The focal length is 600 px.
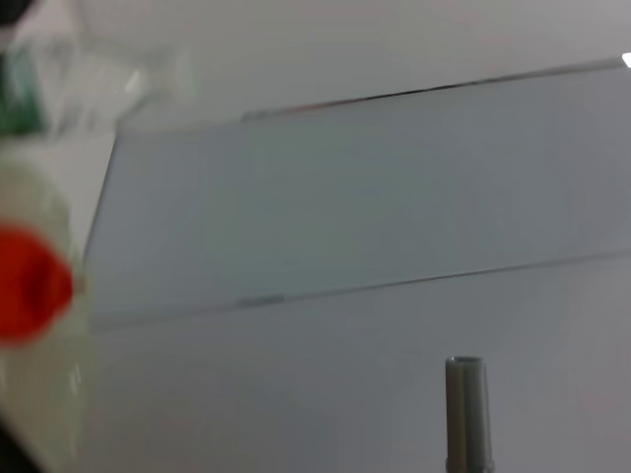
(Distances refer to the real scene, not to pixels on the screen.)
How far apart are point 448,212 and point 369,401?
0.263 m

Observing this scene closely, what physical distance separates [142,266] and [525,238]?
0.394 m

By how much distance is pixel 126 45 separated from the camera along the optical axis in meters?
0.805

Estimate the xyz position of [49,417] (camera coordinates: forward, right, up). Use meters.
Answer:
(0.417, -0.188, -0.124)

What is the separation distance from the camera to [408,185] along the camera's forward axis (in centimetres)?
70.0

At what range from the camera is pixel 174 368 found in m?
0.503

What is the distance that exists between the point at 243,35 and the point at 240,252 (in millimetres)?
345

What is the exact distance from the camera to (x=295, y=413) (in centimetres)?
47.0

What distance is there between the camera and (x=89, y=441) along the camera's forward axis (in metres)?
0.450

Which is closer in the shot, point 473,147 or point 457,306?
point 457,306

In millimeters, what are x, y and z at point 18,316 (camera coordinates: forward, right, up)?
(381, -192, -50)

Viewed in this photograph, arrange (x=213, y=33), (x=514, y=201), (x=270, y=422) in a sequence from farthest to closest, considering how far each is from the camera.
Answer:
(x=213, y=33) > (x=514, y=201) > (x=270, y=422)

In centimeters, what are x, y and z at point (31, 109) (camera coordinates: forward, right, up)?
(34.2, -16.5, 7.3)

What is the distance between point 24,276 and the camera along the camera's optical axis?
0.371 metres

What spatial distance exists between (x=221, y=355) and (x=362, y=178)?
296mm

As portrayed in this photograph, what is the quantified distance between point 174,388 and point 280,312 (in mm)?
117

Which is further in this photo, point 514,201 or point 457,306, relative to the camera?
point 514,201

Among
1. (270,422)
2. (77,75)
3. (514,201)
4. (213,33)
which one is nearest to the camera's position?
(77,75)

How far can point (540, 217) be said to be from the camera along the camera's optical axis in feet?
2.131

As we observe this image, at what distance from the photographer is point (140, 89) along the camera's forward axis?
351 mm

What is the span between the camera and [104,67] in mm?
338

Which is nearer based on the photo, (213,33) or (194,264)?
(194,264)

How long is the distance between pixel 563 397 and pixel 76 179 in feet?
1.672
